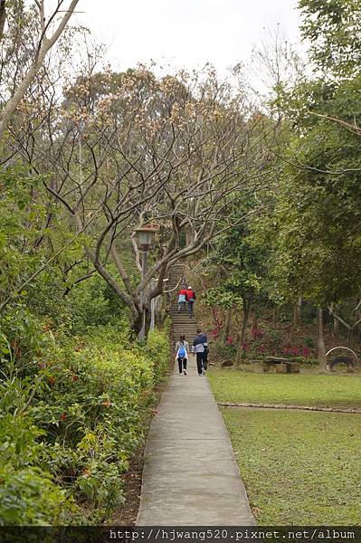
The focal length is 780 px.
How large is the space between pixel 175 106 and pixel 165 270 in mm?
3382

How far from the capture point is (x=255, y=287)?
3009 cm

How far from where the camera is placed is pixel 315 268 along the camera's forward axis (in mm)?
17688

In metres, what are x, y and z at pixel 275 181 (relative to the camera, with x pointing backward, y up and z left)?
(-19.41, 2.24, -2.36)

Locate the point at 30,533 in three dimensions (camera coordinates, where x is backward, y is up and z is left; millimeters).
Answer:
(-2994, -1003, 575)

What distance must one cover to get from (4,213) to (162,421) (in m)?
6.27

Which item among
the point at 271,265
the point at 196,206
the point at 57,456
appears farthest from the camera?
the point at 271,265

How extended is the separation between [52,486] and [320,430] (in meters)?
10.3

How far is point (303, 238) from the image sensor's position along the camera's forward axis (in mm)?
16938

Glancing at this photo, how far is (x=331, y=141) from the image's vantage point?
14.6m

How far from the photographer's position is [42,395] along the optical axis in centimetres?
702

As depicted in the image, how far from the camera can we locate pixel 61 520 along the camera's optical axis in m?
4.20

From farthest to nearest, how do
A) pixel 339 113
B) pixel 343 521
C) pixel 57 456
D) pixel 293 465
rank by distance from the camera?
pixel 339 113
pixel 293 465
pixel 343 521
pixel 57 456

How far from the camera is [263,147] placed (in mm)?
18484

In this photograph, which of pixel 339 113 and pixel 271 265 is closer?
pixel 339 113

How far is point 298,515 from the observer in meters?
6.86

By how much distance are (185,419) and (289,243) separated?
5841 millimetres

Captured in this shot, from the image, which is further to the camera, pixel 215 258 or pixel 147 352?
pixel 215 258

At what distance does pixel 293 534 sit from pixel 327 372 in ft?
79.4

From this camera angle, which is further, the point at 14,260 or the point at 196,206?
the point at 196,206

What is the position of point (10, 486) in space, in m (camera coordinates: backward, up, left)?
(-3.00, -0.83, 0.65)

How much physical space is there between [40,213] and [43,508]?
346cm

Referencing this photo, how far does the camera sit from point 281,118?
18.1 m
